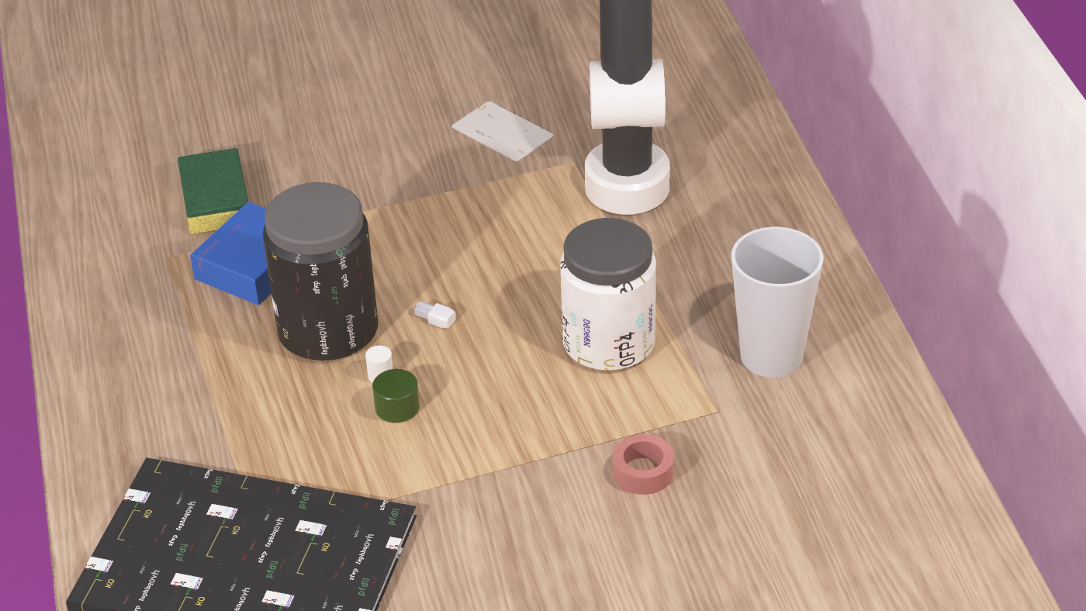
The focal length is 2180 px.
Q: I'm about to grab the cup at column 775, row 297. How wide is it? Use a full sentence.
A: The width of the cup at column 775, row 297 is 0.2 feet.
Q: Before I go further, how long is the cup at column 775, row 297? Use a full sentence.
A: At full length, the cup at column 775, row 297 measures close to 0.4 feet.
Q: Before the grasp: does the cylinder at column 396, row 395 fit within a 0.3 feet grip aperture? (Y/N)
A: Y
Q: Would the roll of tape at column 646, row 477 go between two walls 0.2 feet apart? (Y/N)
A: Y
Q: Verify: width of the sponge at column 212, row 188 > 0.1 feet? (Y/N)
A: Y
